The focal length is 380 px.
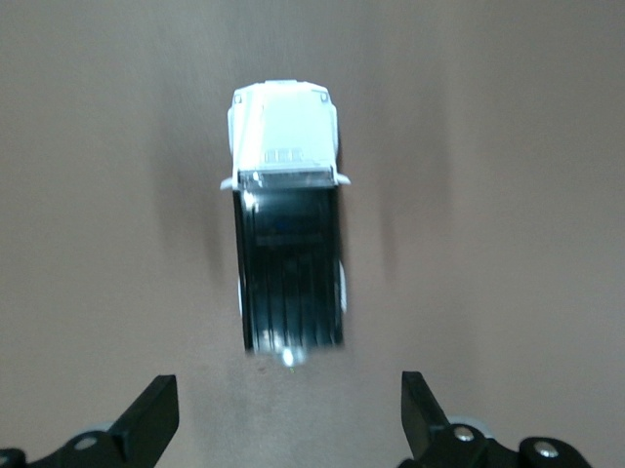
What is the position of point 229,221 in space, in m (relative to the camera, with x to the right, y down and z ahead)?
(-0.046, -0.009, 0.201)

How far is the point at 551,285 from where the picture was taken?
214 millimetres

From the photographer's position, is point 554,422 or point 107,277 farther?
point 554,422

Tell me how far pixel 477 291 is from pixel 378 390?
8.0 cm

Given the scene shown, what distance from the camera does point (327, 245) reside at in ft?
0.551

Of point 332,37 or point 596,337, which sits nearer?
point 332,37

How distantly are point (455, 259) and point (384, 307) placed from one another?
0.156 feet

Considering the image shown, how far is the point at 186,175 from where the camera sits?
0.646ft

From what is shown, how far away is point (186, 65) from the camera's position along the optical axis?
0.625 feet

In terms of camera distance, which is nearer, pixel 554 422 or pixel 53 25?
pixel 53 25

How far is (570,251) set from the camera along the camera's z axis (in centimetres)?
21.2

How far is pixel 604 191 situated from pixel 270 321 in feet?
0.645

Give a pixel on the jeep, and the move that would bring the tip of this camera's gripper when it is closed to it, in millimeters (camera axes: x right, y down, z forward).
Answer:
(288, 257), offset (-1, -54, 2)

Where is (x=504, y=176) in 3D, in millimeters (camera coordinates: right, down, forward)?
(103, -34, 205)

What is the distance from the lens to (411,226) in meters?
0.206

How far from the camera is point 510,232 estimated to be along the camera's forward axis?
0.209m

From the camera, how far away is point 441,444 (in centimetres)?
10.0

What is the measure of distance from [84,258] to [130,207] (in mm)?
37
